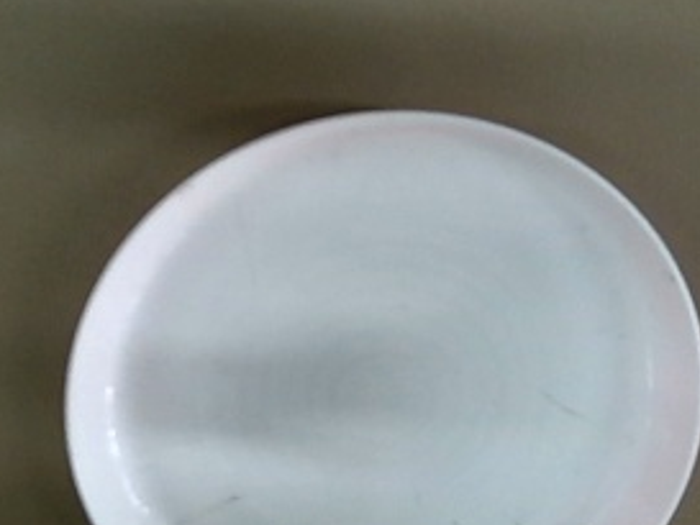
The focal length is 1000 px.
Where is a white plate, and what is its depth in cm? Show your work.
Position in the image: (398, 341)
Opposite edges: (98, 284), (697, 433)
Apparent size = √((697 - 98)² + (433 - 284)²) = 617 px
True size ≈ 17.9 cm
Distance from the camera = focal length × true size / apparent size = 1000 × 17.9 / 617 = 29.0 cm
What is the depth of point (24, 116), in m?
0.272
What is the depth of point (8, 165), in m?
0.276
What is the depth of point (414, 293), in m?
0.292
